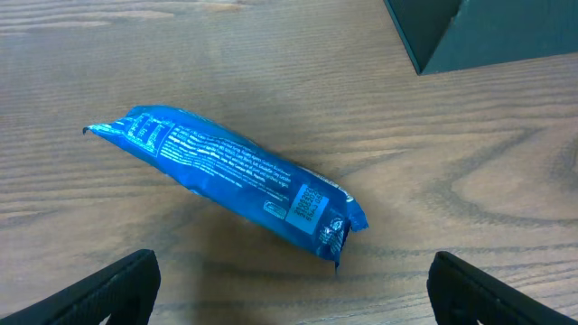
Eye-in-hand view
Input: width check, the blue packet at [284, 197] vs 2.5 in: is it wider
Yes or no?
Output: no
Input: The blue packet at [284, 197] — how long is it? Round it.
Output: 6 in
